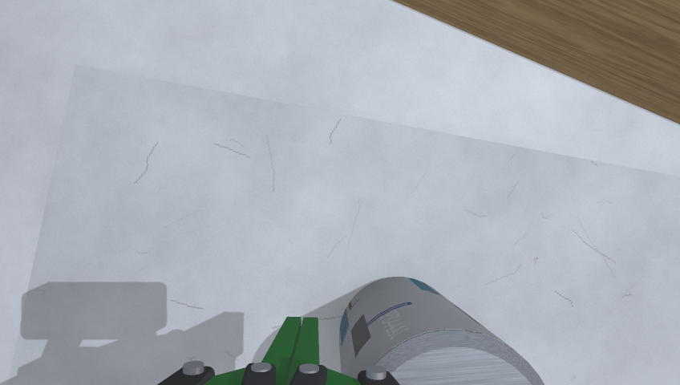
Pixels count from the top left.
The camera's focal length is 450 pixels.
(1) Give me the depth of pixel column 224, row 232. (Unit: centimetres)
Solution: 25.8
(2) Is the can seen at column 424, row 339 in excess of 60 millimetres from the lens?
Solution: Yep.
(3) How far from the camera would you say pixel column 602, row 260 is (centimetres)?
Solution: 26.2
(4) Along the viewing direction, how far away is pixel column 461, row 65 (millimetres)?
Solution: 267
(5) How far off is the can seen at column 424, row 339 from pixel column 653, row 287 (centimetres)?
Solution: 19.8
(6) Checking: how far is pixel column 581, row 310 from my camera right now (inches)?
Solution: 10.2
